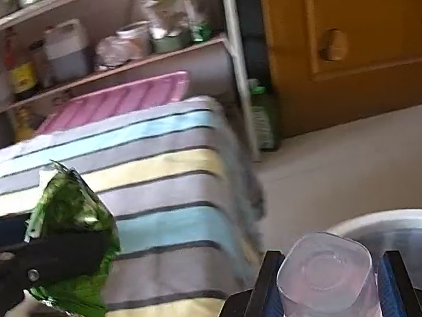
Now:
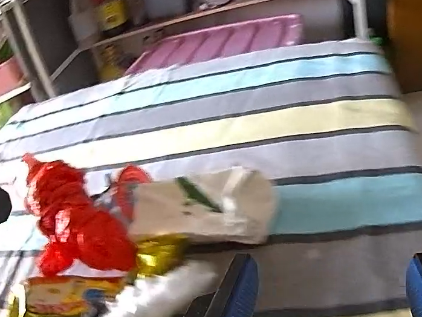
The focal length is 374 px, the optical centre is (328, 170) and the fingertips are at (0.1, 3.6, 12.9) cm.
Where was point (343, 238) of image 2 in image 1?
[135, 257]
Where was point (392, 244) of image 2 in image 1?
[166, 260]
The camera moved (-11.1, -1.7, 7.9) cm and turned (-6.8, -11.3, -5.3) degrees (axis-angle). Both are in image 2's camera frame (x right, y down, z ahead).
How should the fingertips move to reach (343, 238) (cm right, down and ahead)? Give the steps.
In image 1: (135, 257)
Lens distortion: too large to triangulate
Estimated depth ≈ 22.1 cm
Right of the camera = (x - centre x) * depth / focal length = (343 - 328) * 22.1 / 374 = 0.9 cm
Down from the camera = (y - centre y) * depth / focal length = (238 - 170) * 22.1 / 374 = 4.0 cm
From the fingertips = (right, down, depth) - fingertips = (0.9, 4.0, 22.1) - (0.1, 3.6, 12.9) = (0.8, 0.4, 9.2) cm
Would closing now pinch that exact spot? no
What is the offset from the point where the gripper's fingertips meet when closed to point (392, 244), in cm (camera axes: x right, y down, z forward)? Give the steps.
In image 1: (166, 260)
Lens distortion: too large to triangulate
Estimated depth ≈ 21.4 cm
Right of the camera = (x - centre x) * depth / focal length = (392 - 328) * 21.4 / 374 = 3.7 cm
Down from the camera = (y - centre y) * depth / focal length = (244 - 170) * 21.4 / 374 = 4.2 cm
From the fingertips = (right, down, depth) - fingertips = (3.7, 4.2, 21.4) - (0.1, 3.6, 12.9) = (3.6, 0.6, 8.5) cm
Would closing now pinch that exact spot? no
